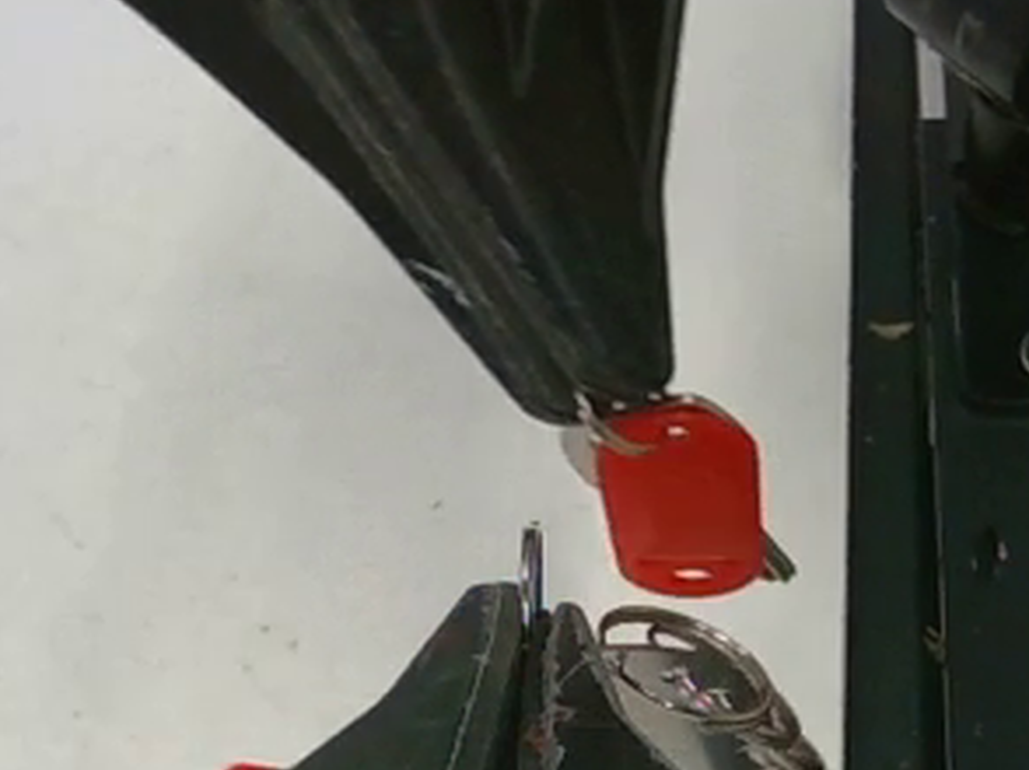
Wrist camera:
- How wide is the red tag at (684, 498), so I know how far to open the claw?
- 0.8in
- I want to know how far the red tag at (684, 498) is from the camera.
- 7.2in
